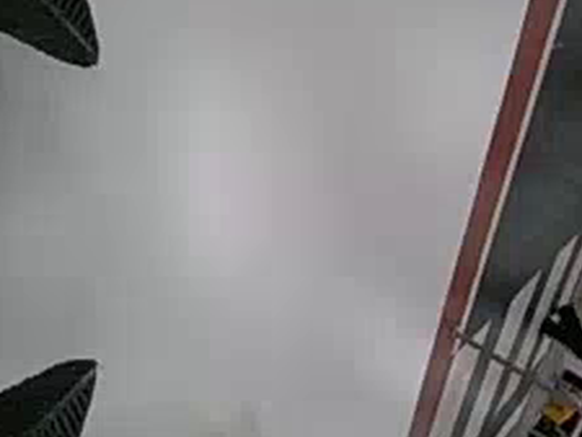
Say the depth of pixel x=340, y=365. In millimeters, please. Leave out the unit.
479
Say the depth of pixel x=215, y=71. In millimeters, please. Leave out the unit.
248
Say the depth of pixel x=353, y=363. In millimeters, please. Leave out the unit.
496
